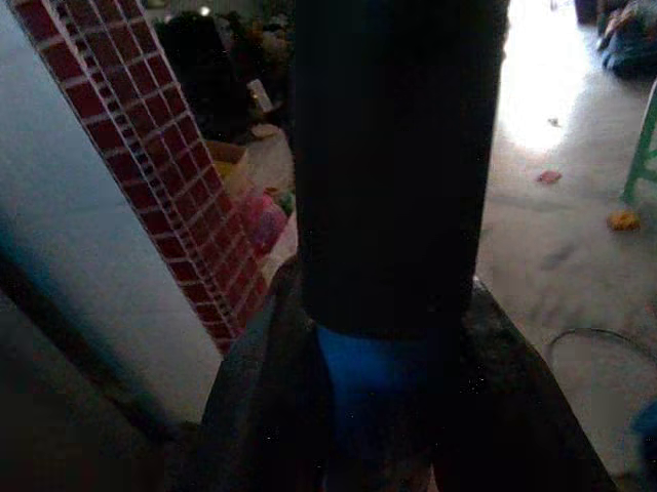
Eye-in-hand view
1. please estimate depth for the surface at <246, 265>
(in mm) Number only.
813
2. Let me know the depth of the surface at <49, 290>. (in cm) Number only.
83.9
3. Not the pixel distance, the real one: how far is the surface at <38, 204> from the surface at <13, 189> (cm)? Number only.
4.4
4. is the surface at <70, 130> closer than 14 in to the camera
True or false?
False
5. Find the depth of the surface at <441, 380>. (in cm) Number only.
6.4
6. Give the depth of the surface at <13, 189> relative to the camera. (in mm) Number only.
688
